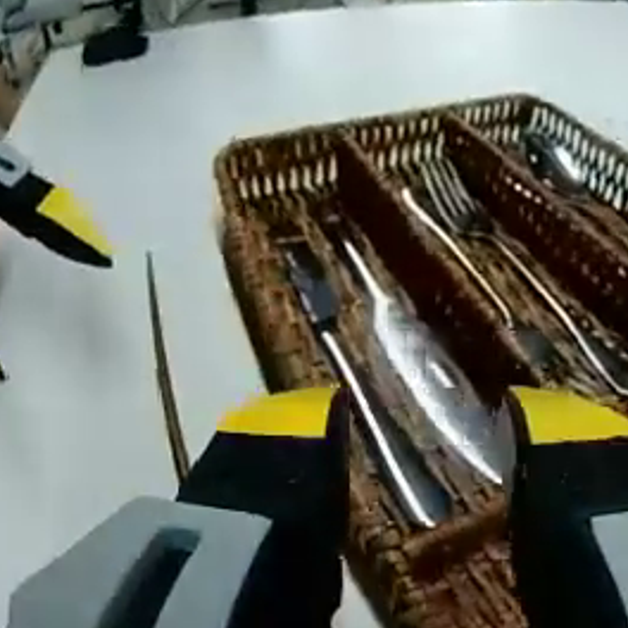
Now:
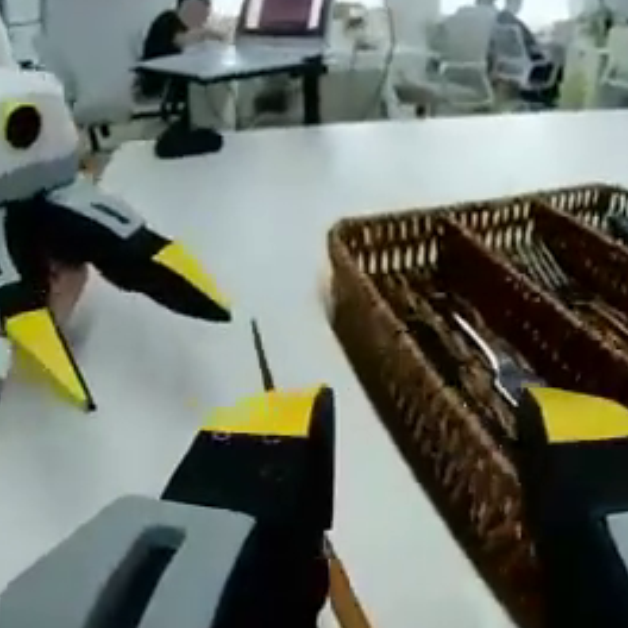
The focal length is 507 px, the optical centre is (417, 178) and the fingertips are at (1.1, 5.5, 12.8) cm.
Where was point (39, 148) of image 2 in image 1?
out of view
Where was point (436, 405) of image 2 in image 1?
[314, 351]
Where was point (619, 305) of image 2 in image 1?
[522, 238]
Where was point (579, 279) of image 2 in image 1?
[485, 203]
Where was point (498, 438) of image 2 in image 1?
[365, 386]
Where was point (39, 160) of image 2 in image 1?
out of view
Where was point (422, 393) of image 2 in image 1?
[299, 334]
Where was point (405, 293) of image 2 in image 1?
[300, 215]
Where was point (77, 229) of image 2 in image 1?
out of view
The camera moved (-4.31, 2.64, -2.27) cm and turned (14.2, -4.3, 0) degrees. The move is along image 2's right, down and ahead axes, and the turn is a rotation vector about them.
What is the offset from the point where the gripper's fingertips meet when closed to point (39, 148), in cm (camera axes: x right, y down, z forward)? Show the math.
Match in image 1: out of view, so can't triangulate
Depth ≈ 20.6 cm
Right of the camera ≈ -19.4 cm
Down from the camera ≈ -1.5 cm
Offset = (right, down, depth) - fingertips = (-19.4, -1.5, 20.6) - (1.1, 5.5, 12.8) = (-20.5, -7.0, 7.8) cm
Between the fingers? no
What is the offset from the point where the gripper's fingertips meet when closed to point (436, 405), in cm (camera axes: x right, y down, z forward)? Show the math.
Match in image 1: (314, 351)
Lens distortion: too large to triangulate
Depth ≈ 18.0 cm
Right of the camera ≈ 0.7 cm
Down from the camera ≈ 8.7 cm
Offset = (right, down, depth) - fingertips = (0.7, 8.7, 18.0) - (1.1, 5.5, 12.8) = (-0.4, 3.2, 5.2) cm
Between the fingers? no
